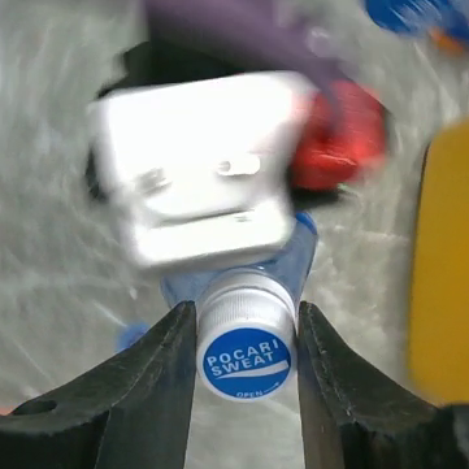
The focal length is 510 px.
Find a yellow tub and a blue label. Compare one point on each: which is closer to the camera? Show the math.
Yellow tub: pixel (452, 331), depth ≈ 44.0 cm
Blue label: pixel (247, 361), depth ≈ 13.7 cm
Compare the depths: 13.7 < 44.0
Closer to the camera: blue label
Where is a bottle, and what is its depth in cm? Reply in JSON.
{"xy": [247, 303], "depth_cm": 13.5}
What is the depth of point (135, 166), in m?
0.121
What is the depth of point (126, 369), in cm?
9.4
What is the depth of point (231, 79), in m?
0.125
